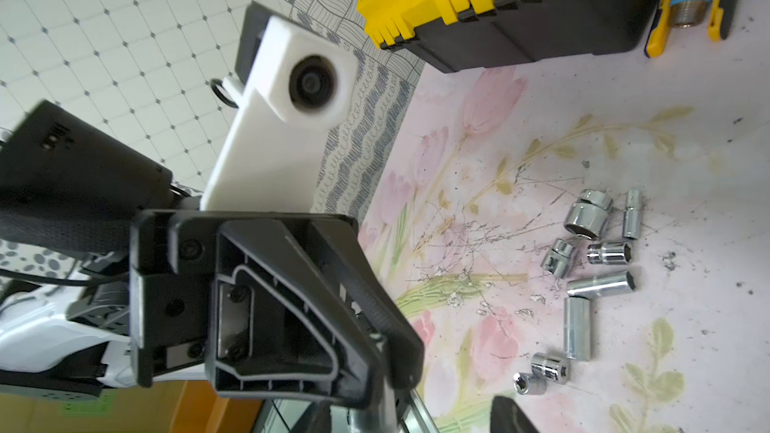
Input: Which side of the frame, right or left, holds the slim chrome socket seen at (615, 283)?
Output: right
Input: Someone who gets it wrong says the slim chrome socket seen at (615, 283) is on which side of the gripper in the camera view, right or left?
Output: left
